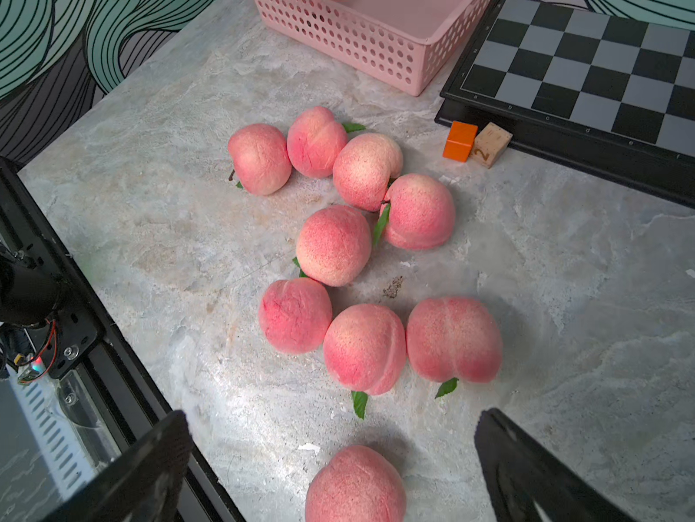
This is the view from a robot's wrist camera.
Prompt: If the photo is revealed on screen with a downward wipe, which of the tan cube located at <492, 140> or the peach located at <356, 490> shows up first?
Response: the tan cube

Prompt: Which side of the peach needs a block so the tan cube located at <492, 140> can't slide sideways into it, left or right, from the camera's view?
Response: right

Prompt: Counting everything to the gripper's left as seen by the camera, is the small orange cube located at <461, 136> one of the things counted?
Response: no

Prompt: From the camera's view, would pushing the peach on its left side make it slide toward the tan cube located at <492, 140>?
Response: yes

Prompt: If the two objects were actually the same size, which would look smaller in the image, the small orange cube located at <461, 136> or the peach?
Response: the small orange cube

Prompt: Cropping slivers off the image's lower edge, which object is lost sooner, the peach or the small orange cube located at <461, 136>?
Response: the peach

